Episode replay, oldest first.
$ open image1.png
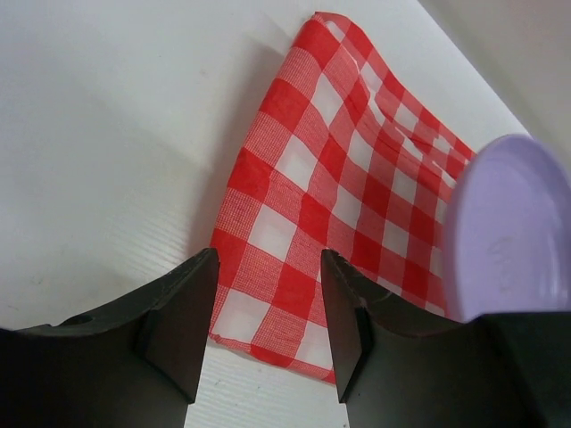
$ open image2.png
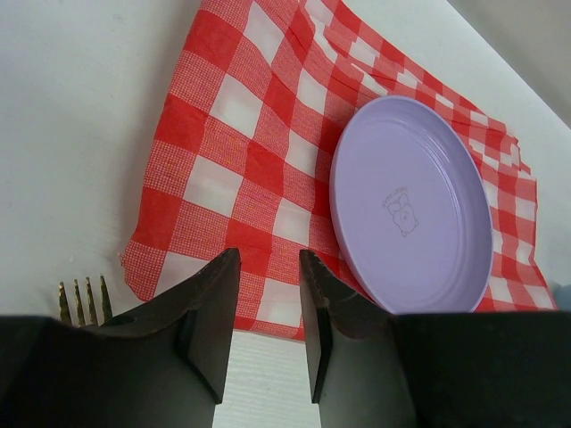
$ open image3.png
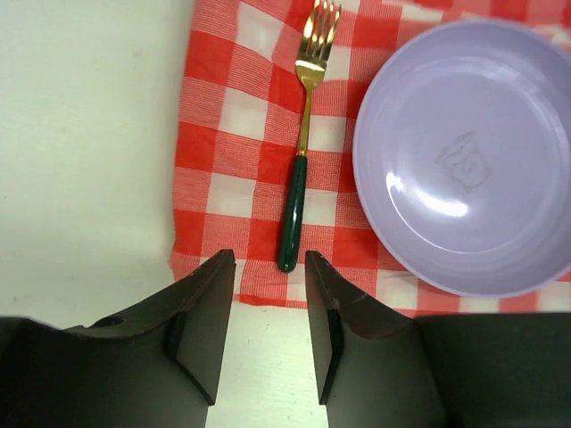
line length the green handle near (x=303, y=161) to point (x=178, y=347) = 19 cm
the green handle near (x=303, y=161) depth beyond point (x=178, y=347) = 17 cm
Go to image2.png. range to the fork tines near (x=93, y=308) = 18 cm
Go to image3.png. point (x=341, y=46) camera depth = 26 cm
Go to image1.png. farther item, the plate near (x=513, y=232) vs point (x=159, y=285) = The plate near (x=513, y=232)
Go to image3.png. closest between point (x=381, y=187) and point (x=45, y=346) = Point (x=45, y=346)
